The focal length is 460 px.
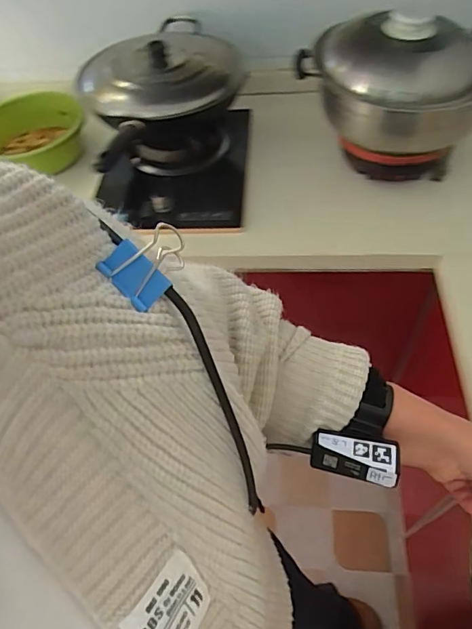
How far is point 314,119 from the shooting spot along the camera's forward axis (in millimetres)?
1127

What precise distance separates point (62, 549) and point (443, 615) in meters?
1.226

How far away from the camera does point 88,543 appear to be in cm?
19.7

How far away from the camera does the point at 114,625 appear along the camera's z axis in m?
0.196

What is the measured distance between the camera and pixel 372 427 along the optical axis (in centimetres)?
39.2

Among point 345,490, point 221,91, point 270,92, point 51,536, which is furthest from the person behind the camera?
point 345,490

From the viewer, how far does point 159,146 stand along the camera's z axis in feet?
3.097

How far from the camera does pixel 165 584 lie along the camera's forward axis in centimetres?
21.2

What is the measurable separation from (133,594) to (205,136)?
86.9 cm

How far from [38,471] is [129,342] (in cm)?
6.3

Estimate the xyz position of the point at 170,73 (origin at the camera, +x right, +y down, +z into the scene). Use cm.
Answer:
(-12.2, -44.8, 84.8)

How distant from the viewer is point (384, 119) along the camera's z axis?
29.78 inches

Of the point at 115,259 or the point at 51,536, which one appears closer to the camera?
the point at 51,536

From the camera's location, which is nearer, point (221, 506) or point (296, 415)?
point (221, 506)

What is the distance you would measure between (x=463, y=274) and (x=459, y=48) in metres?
0.382

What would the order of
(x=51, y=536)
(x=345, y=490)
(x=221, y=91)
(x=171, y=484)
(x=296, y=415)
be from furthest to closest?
(x=345, y=490) → (x=221, y=91) → (x=296, y=415) → (x=171, y=484) → (x=51, y=536)

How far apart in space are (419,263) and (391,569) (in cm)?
83.6

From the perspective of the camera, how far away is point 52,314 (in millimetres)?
191

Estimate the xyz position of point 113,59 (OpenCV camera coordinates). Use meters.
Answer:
(-0.238, -0.497, 0.888)

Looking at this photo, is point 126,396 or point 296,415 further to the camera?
point 296,415

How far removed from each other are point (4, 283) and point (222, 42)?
36.10 inches

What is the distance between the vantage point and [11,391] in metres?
0.176

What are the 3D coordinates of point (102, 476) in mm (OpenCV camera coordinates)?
(-60, 72, 204)
